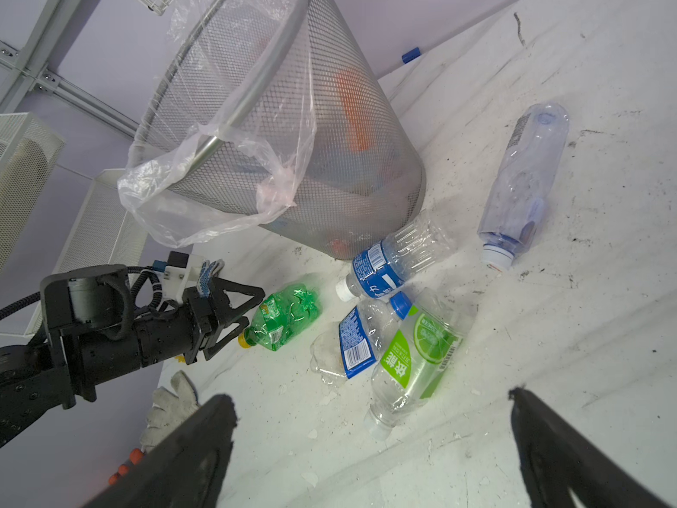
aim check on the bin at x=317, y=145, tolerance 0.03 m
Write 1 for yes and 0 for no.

0

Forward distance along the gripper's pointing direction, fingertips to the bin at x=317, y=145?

0.203 m

